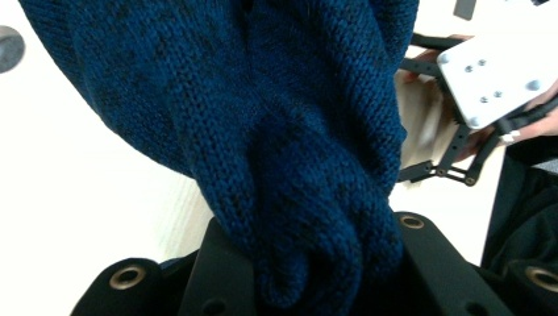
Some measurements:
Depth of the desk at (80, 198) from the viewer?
Around 263 mm.
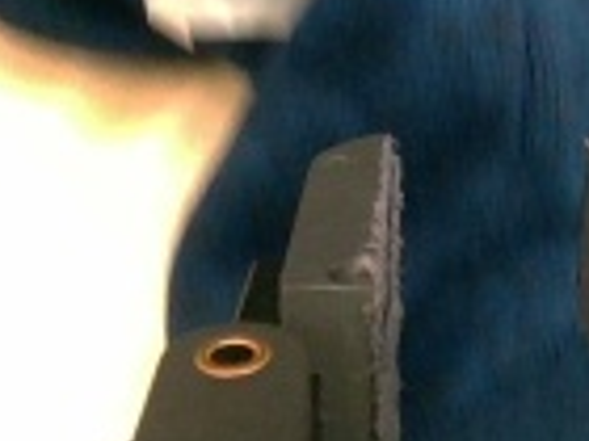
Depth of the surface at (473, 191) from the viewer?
Around 167 mm.
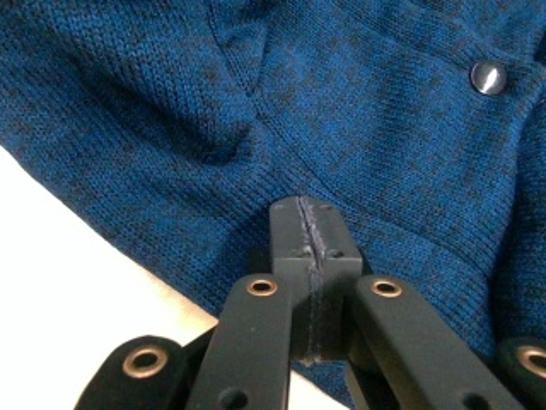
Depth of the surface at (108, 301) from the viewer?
Around 106 mm.
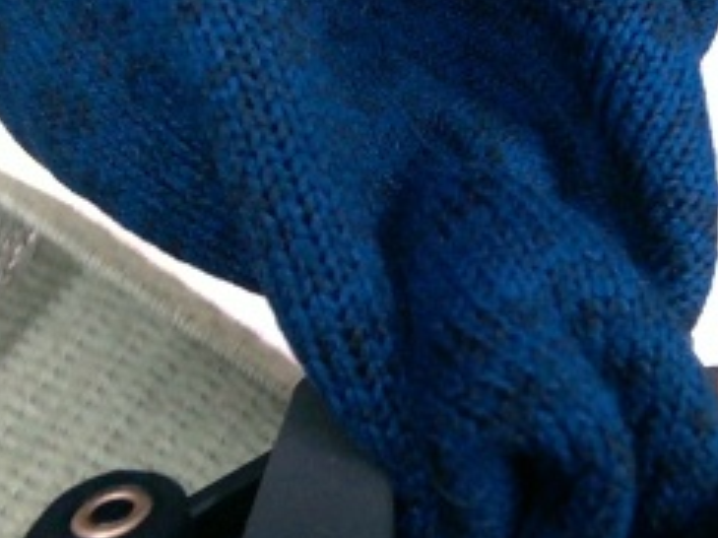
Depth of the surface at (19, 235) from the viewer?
Around 399 mm.
